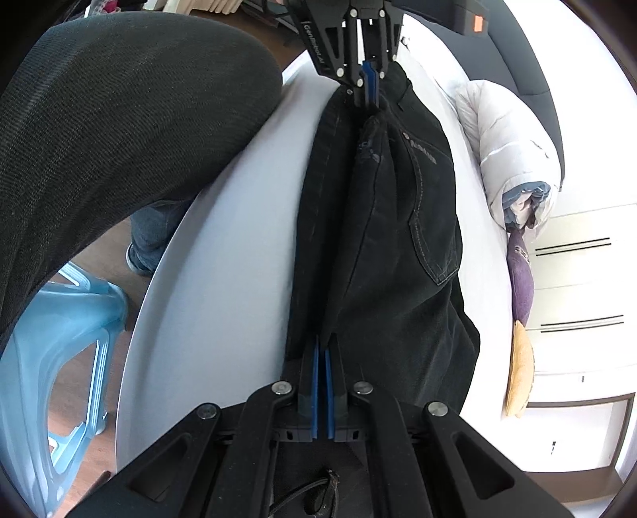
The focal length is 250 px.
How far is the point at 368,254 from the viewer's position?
0.473 feet

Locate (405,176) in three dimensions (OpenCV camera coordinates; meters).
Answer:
(0.069, -0.077, 0.178)

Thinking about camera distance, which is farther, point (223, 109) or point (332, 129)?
point (332, 129)

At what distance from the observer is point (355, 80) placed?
13.8cm

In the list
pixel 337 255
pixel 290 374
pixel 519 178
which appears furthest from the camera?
pixel 519 178

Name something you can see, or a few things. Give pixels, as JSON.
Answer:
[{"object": "blue plastic stool", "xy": [52, 359]}]

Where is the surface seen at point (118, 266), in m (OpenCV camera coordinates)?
(-0.587, -0.015, 0.527)

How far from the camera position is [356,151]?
6.60 inches

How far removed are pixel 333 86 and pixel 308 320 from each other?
22.7cm

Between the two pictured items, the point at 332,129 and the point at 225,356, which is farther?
the point at 332,129

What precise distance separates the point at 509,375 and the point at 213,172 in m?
1.20

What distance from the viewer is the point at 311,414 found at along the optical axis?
0.07 metres

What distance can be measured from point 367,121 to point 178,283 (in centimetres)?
18.4

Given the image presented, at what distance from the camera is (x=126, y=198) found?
4.04 inches

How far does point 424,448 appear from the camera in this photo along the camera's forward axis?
0.06m

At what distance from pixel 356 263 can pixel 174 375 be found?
0.382 ft

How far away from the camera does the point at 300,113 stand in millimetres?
169

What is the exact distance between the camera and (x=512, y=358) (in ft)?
2.51
